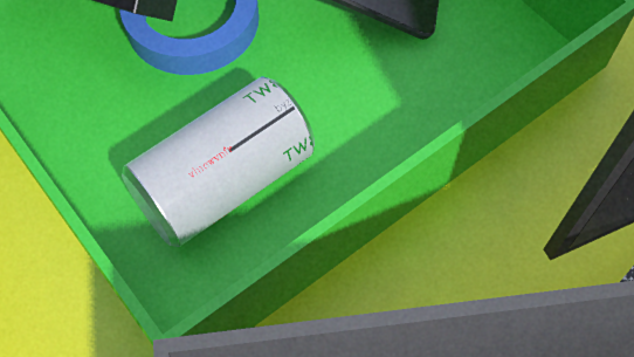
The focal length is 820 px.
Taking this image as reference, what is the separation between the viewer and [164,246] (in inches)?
22.49

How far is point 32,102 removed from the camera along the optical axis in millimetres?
627

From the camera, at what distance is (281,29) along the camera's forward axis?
65.9cm

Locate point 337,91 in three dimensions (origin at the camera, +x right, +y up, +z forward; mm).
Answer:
(15, 66, 631)

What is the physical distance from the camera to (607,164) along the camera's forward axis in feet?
1.275

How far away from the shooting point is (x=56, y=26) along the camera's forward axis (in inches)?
26.00

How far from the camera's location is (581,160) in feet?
1.993

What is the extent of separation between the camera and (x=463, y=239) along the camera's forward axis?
1.896 ft

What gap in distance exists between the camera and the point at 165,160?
0.528 m

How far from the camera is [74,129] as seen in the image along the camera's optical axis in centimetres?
61.5
